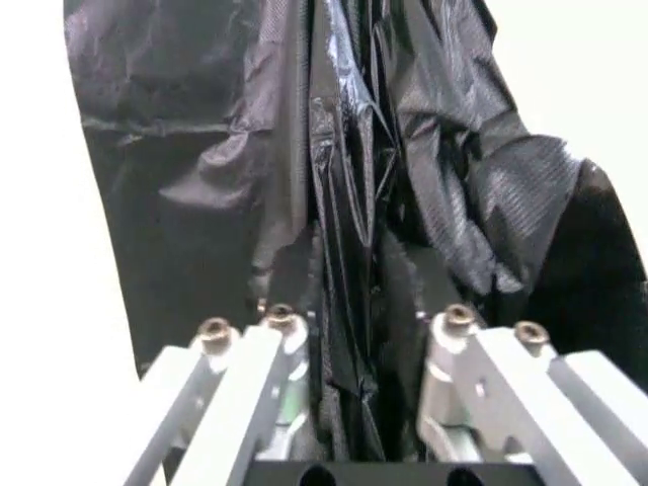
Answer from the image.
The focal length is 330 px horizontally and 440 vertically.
[INFO] the point at <78, 303> camera range: 23.8 centimetres
[INFO] shallower of the point at <105, 243> and the point at <207, 197>: the point at <207, 197>
[INFO] measured depth of the point at <182, 79>: 17.5 centimetres
[INFO] range to the point at <112, 22>: 16.9 centimetres
[INFO] estimated depth of the point at <98, 325>: 25.1 centimetres
[INFO] dist the point at <105, 243> to the point at <98, 325>: 5.6 centimetres
[INFO] the point at <356, 156> depth from viewpoint: 13.0 centimetres
